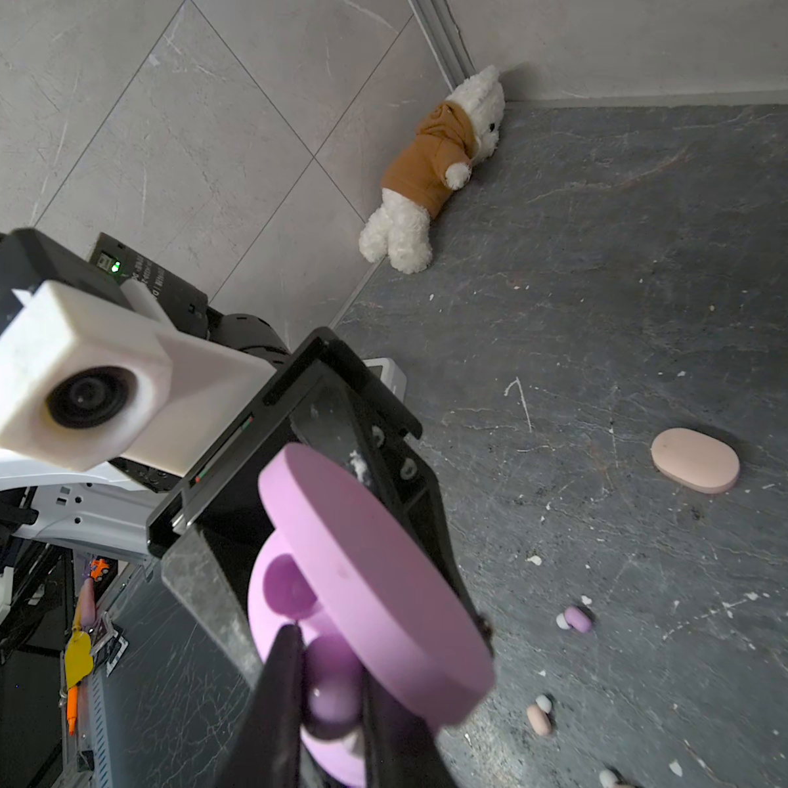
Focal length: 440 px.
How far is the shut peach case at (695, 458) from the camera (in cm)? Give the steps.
Real size ≈ 4.5 cm
Edges: (685, 486), (705, 434)
Apparent size = sqrt((705 - 685)^2 + (486 - 434)^2) = 56 px
Depth = focal length * real size / apparent size = 440 * 4.5 / 56 = 35.4 cm
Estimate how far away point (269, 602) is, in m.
0.116
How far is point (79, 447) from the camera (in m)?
0.106
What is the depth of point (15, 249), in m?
0.104
